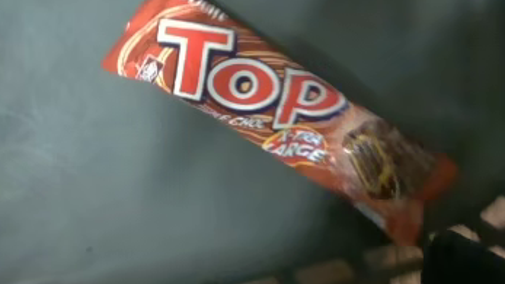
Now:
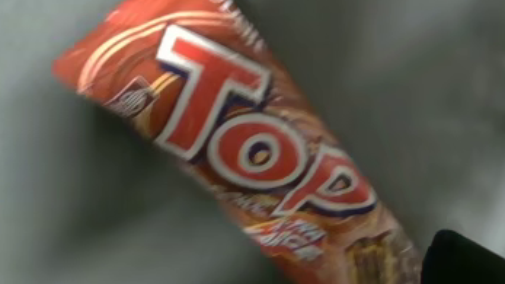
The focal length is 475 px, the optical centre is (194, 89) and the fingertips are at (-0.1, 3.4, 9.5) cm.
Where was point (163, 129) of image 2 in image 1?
[174, 83]
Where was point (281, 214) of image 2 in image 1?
[281, 127]
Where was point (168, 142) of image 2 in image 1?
[180, 91]
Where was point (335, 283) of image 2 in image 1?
[345, 173]
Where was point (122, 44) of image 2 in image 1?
[137, 40]
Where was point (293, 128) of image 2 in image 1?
[261, 63]
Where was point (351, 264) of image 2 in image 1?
[351, 154]
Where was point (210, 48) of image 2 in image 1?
[189, 26]
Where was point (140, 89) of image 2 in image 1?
[152, 62]
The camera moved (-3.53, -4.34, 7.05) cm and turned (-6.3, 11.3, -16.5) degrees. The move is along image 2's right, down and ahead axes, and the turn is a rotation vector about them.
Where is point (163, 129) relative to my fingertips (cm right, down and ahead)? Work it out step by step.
Match in image 1: (174, 83)
Lens distortion: small
Without the rotation = (174, 83) rotated by (6.3, -11.3, 16.5) degrees = (89, 11)
Disparity in y = 11 - 129 = -118 px
Pixels from centre = 11 - 89 = -78 px
Depth = (focal length · move down - pixels from centre · move ahead) / disparity = (475 · (-4.34) - (-78) · 7.05) / (-118) = (-2061.5 - (-549.9)) / (-118) = -1511.6 / (-118) = 12.8 cm
Right of the camera = (x - centre x) · depth / focal length = (163 - 194) · 12.8 / 475 = -0.8 cm
Down from the camera = (y - centre y) · depth / focal length = (129 - 89) · 12.8 / 475 = 1.1 cm
Offset = (right, down, depth) - fingertips = (-0.8, 1.1, 12.8) - (-0.1, 3.4, 9.5) = (-0.7, -2.3, 3.3) cm
If I closed now, would that point be between the fingertips? no
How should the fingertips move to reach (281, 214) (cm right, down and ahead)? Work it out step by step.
Match in image 1: (281, 127)
Lens distortion: small
Without the rotation = (281, 127) rotated by (6.3, -11.3, 16.5) degrees = (181, 84)
Disparity in y = 84 - 214 = -130 px
Pixels from centre = 84 - 89 = -5 px
Depth = (focal length · move down - pixels from centre · move ahead) / disparity = (475 · (-4.34) - (-5) · 7.05) / (-130) = (-2061.5 - (-35.25)) / (-130) = -2026.25 / (-130) = 15.6 cm
Right of the camera = (x - centre x) · depth / focal length = (281 - 194) · 15.6 / 475 = 2.9 cm
Down from the camera = (y - centre y) · depth / focal length = (214 - 89) · 15.6 / 475 = 4.1 cm
Offset = (right, down, depth) - fingertips = (2.9, 4.1, 15.6) - (-0.1, 3.4, 9.5) = (3.0, 0.7, 6.1) cm
If I closed now, would that point be between the fingertips? no
